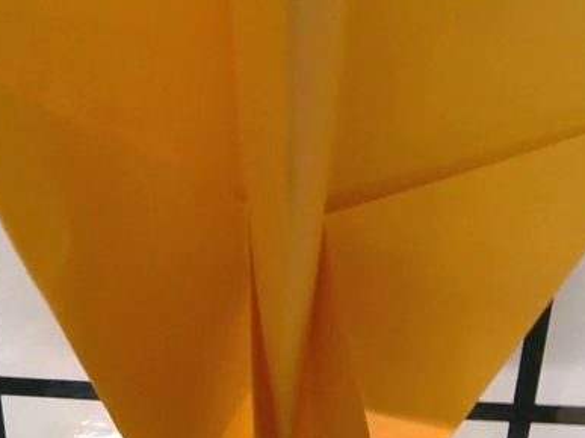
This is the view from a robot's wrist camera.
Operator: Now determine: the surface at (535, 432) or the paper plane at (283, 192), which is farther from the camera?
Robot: The surface at (535, 432), by depth.
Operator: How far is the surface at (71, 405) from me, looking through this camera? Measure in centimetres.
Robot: It's 10.9 centimetres away.
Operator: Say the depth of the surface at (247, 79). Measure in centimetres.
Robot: It's 8.0 centimetres away.
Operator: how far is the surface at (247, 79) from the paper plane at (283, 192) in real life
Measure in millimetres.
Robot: I get 16 millimetres.
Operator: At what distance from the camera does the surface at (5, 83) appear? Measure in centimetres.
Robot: Maybe 7.2 centimetres.
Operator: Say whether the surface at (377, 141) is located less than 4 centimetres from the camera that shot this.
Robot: No
